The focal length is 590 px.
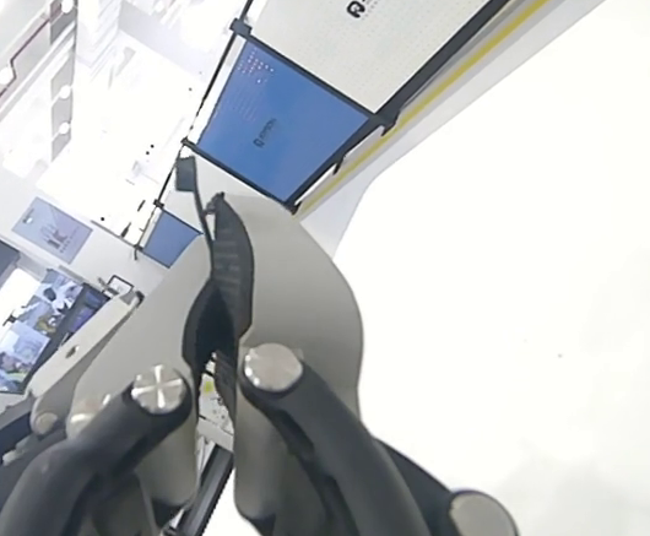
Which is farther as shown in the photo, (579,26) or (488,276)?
(579,26)

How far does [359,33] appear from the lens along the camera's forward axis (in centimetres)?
276.0

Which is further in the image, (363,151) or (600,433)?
(363,151)

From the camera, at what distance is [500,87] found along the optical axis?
51.9 cm

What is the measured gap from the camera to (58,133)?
6.852m

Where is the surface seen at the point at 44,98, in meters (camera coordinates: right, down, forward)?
(-3.731, -2.299, 6.760)

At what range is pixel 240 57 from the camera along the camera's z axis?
3090 mm

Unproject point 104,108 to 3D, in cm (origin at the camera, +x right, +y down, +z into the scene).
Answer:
(-291.9, -215.8, 689.7)

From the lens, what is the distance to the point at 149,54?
23.242 feet

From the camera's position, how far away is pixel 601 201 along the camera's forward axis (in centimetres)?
32.1

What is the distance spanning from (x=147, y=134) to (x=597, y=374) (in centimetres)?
743.6

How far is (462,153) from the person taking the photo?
1.689 ft

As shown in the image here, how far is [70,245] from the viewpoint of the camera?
501.1cm

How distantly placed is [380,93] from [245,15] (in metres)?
0.834

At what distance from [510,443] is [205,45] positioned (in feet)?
25.575

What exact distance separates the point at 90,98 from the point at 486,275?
752.2 cm

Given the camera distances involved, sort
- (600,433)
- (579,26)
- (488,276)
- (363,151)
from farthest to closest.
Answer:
(363,151)
(579,26)
(488,276)
(600,433)

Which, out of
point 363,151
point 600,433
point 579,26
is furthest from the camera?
point 363,151

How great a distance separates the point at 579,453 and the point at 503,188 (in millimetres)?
215

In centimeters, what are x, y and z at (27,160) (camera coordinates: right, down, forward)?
(-390.8, -145.4, 666.7)

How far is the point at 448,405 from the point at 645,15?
0.893 feet

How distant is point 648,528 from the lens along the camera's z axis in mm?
210
